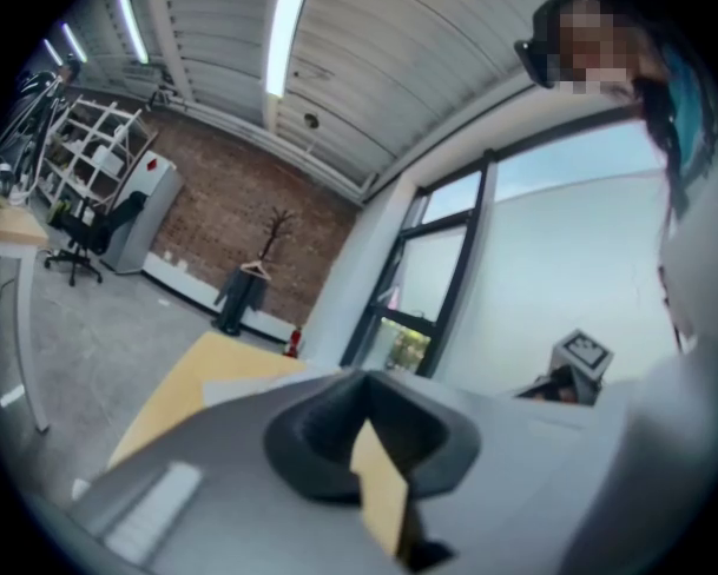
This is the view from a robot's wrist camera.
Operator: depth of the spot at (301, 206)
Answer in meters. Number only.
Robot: 2.309
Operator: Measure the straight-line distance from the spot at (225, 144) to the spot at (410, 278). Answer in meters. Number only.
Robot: 3.086
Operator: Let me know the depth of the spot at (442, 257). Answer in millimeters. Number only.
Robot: 1208
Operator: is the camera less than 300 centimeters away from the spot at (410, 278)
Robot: yes
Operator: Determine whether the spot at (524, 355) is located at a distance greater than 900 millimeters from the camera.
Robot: no
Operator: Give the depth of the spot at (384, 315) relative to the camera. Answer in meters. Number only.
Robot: 1.426
